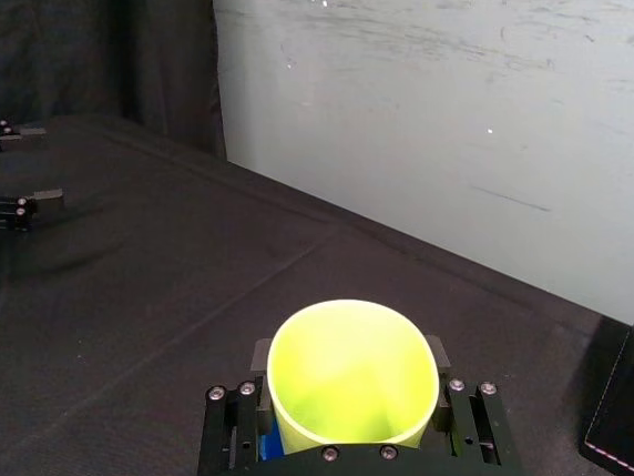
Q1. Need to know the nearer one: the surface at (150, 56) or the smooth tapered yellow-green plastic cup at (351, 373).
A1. The closer one is the smooth tapered yellow-green plastic cup at (351, 373).

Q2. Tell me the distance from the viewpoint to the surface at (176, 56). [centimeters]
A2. Its depth is about 80.8 cm.

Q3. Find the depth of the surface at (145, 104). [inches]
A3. About 33.9 in from the camera.

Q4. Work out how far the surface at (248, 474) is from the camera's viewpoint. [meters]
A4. Roughly 0.116 m from the viewpoint.

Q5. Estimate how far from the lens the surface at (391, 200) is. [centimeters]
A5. The surface at (391, 200) sits about 78.3 cm away.

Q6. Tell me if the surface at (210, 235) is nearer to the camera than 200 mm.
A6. No.

